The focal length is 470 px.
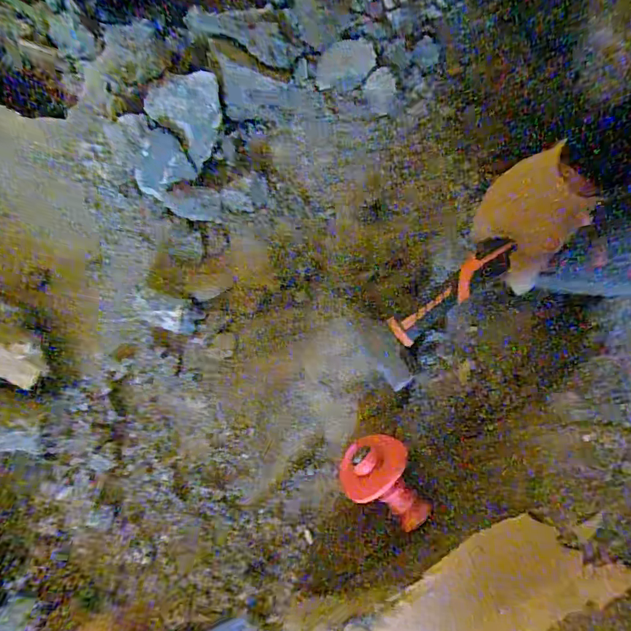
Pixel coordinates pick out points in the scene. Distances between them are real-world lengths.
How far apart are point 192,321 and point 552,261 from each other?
1.326 feet

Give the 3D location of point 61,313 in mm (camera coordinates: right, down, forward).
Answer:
(-303, -3, 563)

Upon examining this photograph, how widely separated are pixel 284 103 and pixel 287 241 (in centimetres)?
18.5

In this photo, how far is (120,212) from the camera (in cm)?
59.5

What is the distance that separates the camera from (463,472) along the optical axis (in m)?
0.490

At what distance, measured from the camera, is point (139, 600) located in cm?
48.8

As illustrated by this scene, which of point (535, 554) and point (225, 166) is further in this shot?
point (225, 166)

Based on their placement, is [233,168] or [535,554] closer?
[535,554]

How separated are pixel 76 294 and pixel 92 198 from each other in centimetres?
12.5

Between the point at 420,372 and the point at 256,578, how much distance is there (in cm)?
28.0

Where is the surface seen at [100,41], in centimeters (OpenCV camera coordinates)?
(-30.3, -38.5, 66.4)

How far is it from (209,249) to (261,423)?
219mm

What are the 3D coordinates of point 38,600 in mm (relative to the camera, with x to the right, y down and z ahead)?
(-283, 291, 482)

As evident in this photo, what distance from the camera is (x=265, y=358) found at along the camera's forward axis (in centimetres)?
55.6

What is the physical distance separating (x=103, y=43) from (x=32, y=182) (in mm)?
230

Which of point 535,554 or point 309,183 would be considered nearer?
point 535,554

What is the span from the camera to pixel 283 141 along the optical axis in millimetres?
610

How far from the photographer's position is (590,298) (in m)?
0.495

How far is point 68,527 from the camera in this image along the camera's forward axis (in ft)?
1.663

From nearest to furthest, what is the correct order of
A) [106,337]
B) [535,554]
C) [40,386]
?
[535,554]
[40,386]
[106,337]

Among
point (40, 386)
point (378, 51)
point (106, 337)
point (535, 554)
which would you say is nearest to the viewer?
point (535, 554)

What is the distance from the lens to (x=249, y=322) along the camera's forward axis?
56.4 cm

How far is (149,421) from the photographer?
53.6 cm
